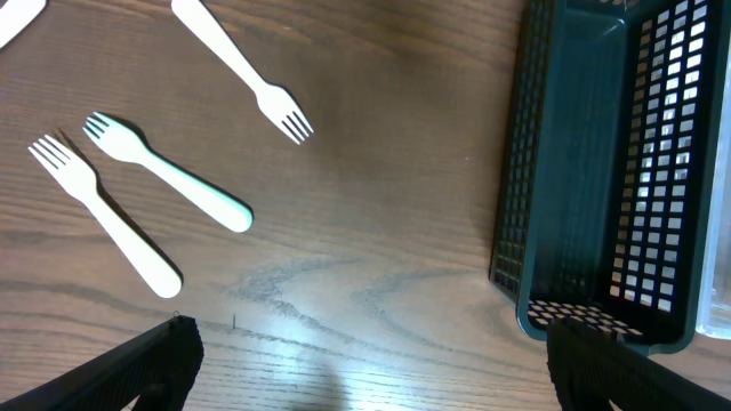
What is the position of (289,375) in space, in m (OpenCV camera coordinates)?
(-0.068, 0.145, 0.317)

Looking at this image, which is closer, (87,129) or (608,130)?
(87,129)

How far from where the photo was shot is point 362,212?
32.3 centimetres

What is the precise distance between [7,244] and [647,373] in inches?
16.39

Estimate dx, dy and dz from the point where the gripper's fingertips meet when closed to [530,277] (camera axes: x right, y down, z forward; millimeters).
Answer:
(110, 15, 154)

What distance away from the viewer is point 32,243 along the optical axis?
0.988ft

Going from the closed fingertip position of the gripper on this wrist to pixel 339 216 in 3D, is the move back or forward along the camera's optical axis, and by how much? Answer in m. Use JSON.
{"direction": "forward", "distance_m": 0.226}

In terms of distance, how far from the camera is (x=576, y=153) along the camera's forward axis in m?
0.336

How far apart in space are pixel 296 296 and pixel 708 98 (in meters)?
0.342

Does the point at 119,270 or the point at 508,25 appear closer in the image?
the point at 119,270

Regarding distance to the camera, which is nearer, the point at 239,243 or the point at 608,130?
the point at 239,243

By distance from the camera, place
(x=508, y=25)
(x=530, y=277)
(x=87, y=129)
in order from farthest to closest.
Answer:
(x=508, y=25), (x=87, y=129), (x=530, y=277)

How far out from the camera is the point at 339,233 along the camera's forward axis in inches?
12.65

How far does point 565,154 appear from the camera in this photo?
33.6cm

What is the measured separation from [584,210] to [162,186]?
1.217 feet

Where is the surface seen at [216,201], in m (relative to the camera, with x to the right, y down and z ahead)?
(-0.128, -0.004, 0.311)

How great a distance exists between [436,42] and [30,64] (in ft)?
1.119

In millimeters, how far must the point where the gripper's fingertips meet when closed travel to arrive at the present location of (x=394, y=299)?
236

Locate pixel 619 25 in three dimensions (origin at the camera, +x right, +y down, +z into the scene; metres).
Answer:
(0.233, -0.167, 0.340)

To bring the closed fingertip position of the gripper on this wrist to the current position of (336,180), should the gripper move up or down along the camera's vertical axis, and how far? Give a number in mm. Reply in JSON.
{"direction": "up", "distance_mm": 55}

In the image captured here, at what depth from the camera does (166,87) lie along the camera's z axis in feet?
1.018

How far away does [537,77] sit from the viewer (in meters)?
0.282

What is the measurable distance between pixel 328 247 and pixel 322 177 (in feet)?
0.197

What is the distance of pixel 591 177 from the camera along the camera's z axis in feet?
1.107

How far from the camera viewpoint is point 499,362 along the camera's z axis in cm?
33.2

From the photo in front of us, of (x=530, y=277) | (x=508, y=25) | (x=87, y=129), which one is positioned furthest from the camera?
(x=508, y=25)

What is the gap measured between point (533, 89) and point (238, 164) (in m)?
0.247
